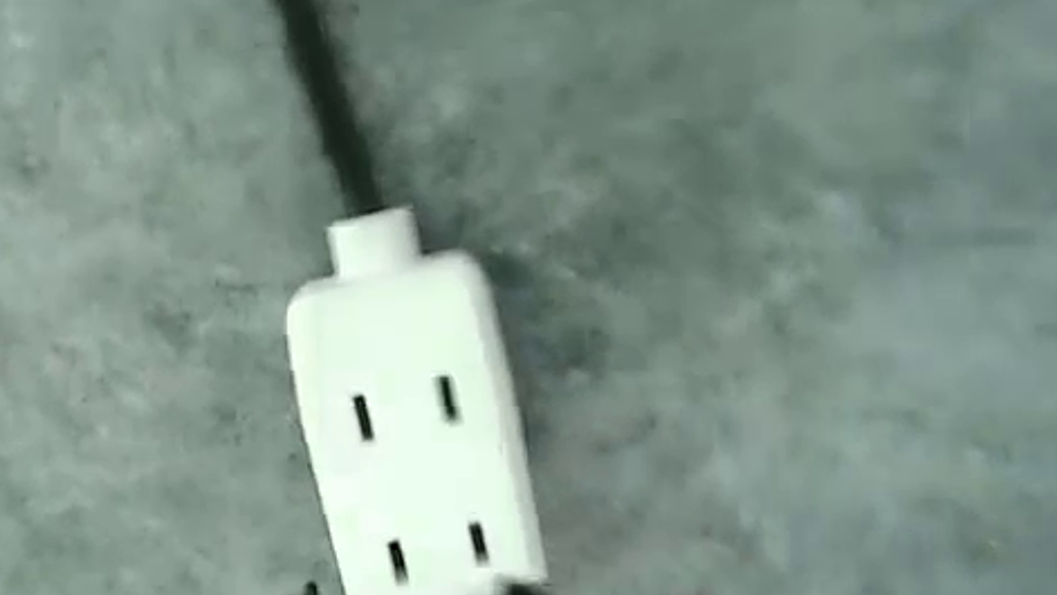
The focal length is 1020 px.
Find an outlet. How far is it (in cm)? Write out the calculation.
Pixel: (411, 432)
Endpoints: (303, 435), (513, 387)
Size in pixels = √((513 − 303)² + (435 − 387)²) = 215 px
Physical size ≈ 2.9 cm
Depth = focal length × physical size / size in pixels = 1020 × 2.9 / 215 = 13.8 cm
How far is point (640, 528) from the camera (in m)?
0.162
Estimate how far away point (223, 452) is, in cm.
15.9
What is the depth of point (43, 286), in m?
0.149
